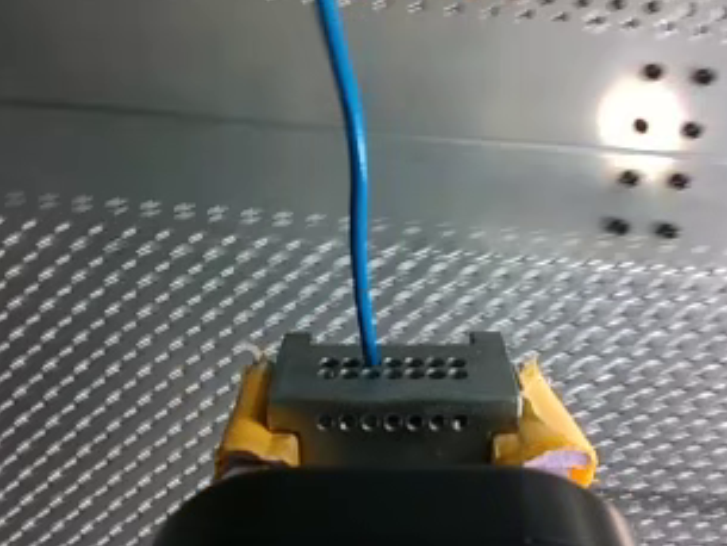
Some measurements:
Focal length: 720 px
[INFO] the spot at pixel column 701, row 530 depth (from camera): 50.4 cm
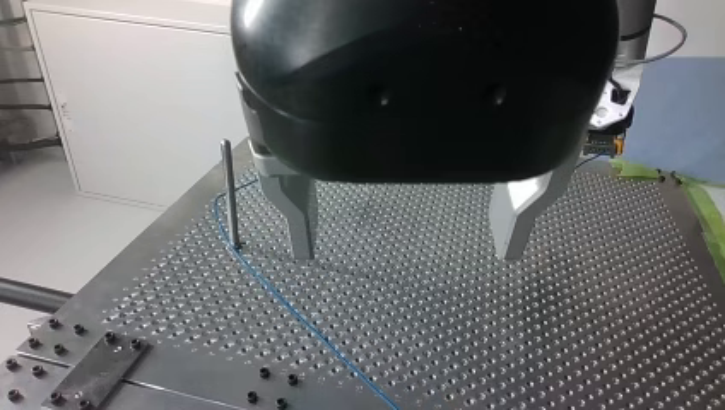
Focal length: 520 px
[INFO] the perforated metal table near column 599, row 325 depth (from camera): 62.7 cm
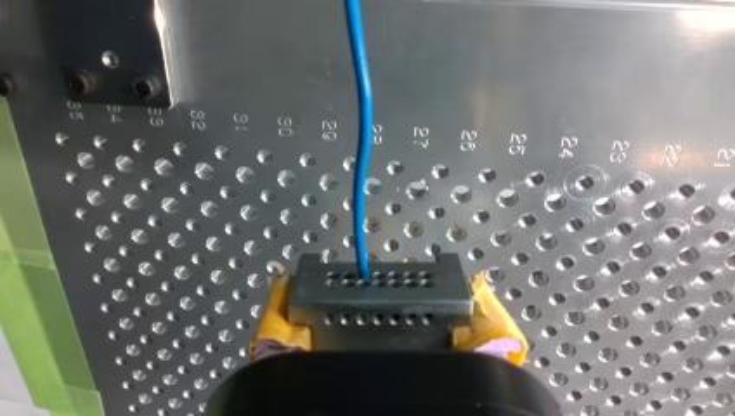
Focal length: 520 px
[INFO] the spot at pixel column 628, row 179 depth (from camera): 21.7 cm
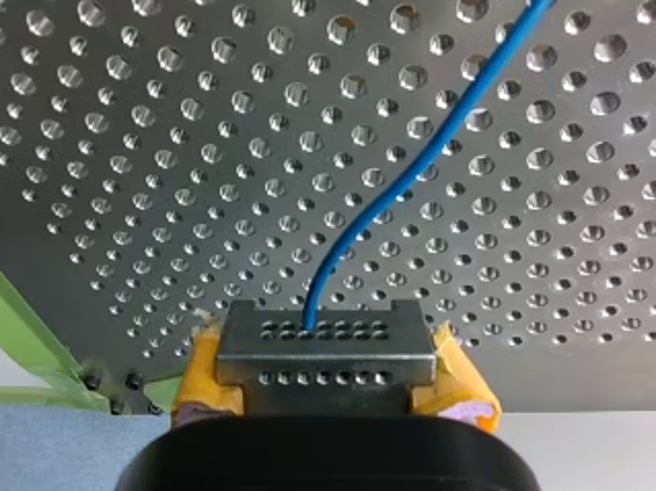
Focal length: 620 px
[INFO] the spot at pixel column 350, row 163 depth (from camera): 24.1 cm
